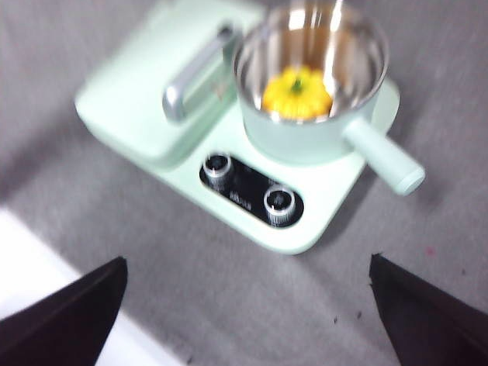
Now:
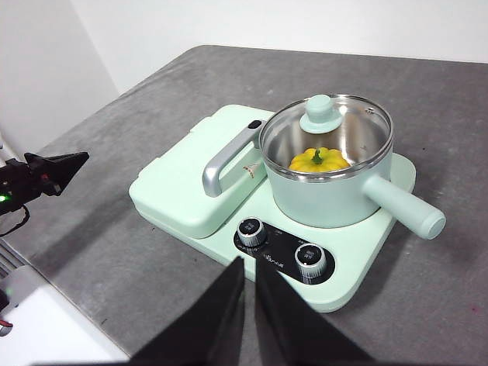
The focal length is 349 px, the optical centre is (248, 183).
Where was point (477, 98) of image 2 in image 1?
[477, 9]
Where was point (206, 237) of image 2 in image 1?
[169, 171]
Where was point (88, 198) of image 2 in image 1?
[29, 104]
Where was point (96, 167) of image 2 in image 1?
[34, 63]
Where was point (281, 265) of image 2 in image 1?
[249, 206]
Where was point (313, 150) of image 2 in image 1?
[292, 74]
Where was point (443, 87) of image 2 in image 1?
out of view
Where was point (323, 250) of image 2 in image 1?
[294, 194]
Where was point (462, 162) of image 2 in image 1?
[447, 89]
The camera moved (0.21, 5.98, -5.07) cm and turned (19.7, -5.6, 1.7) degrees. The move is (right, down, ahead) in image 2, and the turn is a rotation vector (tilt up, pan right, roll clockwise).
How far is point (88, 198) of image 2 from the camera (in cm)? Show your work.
Match in image 1: (29, 104)
Lens distortion: small
Corrected for the turn = (29, 104) rotated by (-19.7, 5.6, -1.7) degrees = (76, 232)
Disparity in y = 232 − 198 = 34 px
Pixels from centre = 232 − 183 = 49 px
Depth = (focal length × move down − pixels from centre × move ahead) ÷ disparity = (349 × 5.98 − 49 × (-5.07)) ÷ 34 = (2087.02 − (-248.43)) ÷ 34 = 2335.45 ÷ 34 = 68.7 cm
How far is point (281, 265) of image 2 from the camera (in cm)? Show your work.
Match in image 1: (249, 206)
Lens distortion: small
Corrected for the turn = (249, 206) rotated by (-19.7, 5.6, -1.7) degrees = (288, 335)
Disparity in y = 335 − 265 = 70 px
Pixels from centre = 335 − 183 = 152 px
Depth = (focal length × move down − pixels from centre × move ahead) ÷ disparity = (349 × 5.98 − 152 × (-5.07)) ÷ 70 = (2087.02 − (-770.64)) ÷ 70 = 2857.66 ÷ 70 = 40.8 cm
